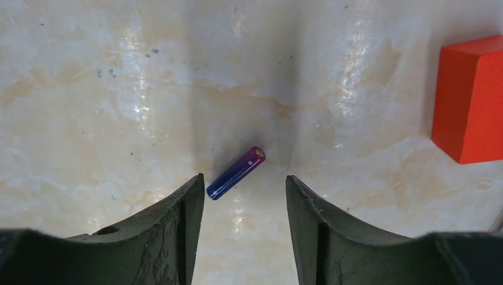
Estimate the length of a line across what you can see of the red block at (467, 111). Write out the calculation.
Physical size ≈ 5.3 cm
Edge pixels: (467, 42), (467, 162)
Size in pixels = 162 - 42 = 120 px
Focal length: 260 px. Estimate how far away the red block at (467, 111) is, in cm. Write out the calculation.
Depth = focal length * physical size / size in pixels = 260 * 5.3 / 120 = 11.5 cm
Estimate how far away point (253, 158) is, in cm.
14.7
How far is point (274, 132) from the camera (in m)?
0.14
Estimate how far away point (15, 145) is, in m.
0.16
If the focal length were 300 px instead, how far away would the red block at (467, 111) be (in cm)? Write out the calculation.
Depth = focal length * physical size / size in pixels = 300 * 5.3 / 120 = 13.2 cm
